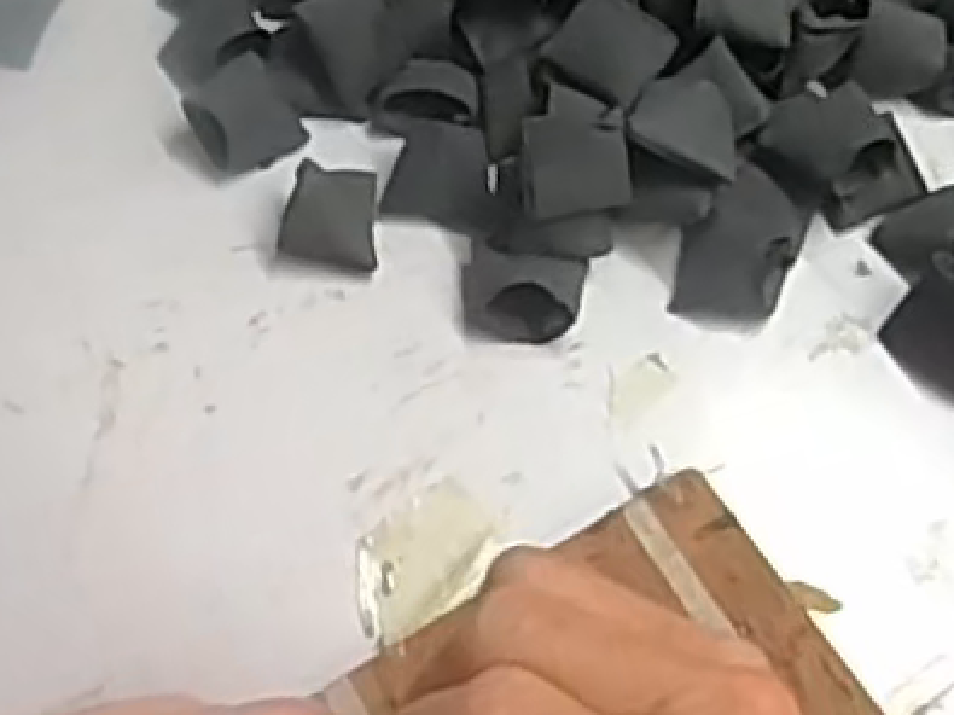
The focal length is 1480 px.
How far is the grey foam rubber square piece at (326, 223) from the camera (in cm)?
55.1
